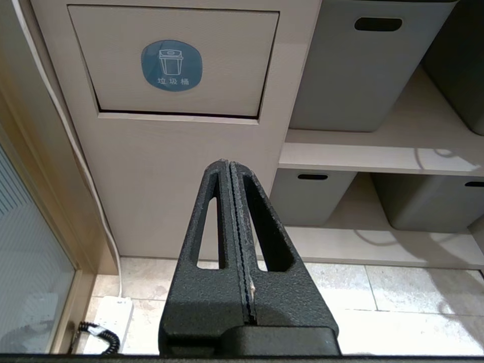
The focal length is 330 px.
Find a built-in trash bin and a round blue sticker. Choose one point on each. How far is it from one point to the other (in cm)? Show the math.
Built-in trash bin: pixel (373, 38), depth ≈ 57.8 cm
Round blue sticker: pixel (171, 59), depth ≈ 53.1 cm
Difference in the image plane ≈ 35.7 cm
Depth difference = 57.8 - 53.1 = 4.7 cm
Total distance = √(difference in the image plane² + depth difference²) = √(35.7² + 4.7²) = 36.0 cm
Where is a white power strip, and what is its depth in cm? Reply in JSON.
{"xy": [113, 316], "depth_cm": 90.2}
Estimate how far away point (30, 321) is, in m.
0.703
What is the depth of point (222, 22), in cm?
47.4
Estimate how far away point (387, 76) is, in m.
0.641
